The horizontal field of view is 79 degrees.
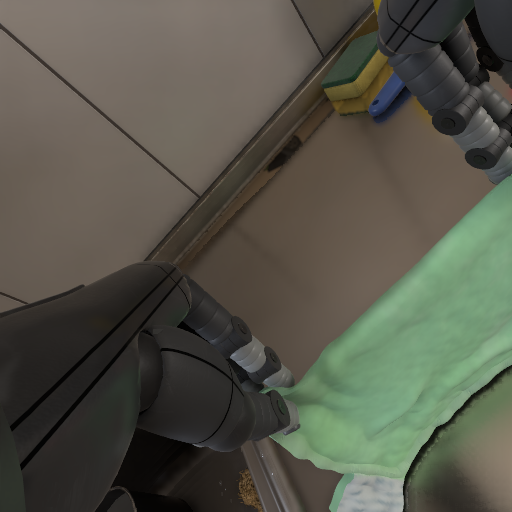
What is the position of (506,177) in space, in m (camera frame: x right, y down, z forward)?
(0.103, -0.032, 0.129)

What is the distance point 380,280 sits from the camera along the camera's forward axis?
26.6cm

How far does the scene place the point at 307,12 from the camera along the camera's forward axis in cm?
46.1

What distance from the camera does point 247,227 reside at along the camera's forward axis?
1.465ft

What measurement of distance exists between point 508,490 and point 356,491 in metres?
0.074

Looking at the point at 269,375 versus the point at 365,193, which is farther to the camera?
the point at 365,193

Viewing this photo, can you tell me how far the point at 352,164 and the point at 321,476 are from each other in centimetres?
31.2

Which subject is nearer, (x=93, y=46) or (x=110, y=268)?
(x=93, y=46)

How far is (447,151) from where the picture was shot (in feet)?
0.962

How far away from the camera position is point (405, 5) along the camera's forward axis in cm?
9.2

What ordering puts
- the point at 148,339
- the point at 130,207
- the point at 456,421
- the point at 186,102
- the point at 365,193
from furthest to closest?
the point at 130,207 → the point at 186,102 → the point at 365,193 → the point at 456,421 → the point at 148,339

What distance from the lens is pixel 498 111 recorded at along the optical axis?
0.426 ft

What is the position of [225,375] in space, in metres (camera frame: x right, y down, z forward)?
(-0.008, 0.033, 0.085)

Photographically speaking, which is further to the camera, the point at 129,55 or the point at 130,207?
the point at 130,207

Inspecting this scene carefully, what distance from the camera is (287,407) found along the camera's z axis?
12.6 cm

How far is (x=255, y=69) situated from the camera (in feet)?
1.531

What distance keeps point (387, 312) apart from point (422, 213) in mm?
185

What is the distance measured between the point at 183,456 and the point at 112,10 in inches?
25.69

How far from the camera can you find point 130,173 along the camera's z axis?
46.1 cm

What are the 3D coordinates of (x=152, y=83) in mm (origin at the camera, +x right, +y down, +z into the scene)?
(-140, -233, 423)

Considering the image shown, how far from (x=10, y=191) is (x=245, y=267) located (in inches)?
12.87

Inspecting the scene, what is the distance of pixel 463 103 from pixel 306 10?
0.457m

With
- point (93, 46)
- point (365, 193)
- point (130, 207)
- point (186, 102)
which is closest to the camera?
point (365, 193)
